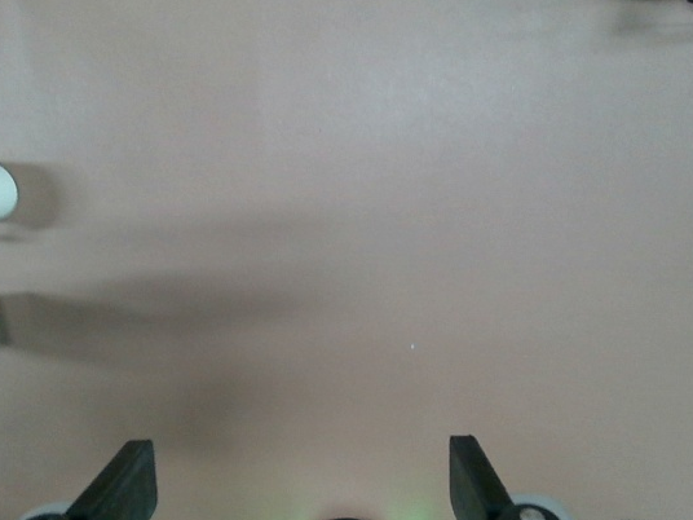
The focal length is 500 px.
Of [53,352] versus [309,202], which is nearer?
[309,202]

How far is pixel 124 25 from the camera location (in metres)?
0.59

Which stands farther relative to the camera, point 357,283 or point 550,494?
point 550,494

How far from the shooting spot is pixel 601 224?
0.65 metres

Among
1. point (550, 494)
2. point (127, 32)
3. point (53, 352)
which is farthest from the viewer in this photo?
point (550, 494)

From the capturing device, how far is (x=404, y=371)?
2.294ft

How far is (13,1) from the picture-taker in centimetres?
58.2

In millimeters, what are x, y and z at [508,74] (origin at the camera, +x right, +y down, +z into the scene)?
(195, -224, 605)

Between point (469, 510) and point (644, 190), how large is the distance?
63.9 centimetres

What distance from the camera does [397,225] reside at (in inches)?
25.56

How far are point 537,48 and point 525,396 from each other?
1.508 ft

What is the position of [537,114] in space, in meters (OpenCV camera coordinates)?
(0.234, -0.179, 0.616)

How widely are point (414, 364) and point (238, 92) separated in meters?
0.42

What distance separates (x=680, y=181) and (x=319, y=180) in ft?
1.50

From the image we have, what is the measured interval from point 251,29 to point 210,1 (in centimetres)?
5.6

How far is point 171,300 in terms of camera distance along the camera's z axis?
67.2cm

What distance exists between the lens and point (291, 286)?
0.67 m

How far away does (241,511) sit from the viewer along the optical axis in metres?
0.75

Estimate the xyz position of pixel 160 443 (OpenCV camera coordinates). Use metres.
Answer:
(-0.273, 0.269, 0.725)

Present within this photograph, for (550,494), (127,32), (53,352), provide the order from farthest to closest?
(550,494)
(53,352)
(127,32)

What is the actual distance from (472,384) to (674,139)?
0.41m

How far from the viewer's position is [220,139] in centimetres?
62.2

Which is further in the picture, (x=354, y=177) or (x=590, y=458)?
(x=590, y=458)
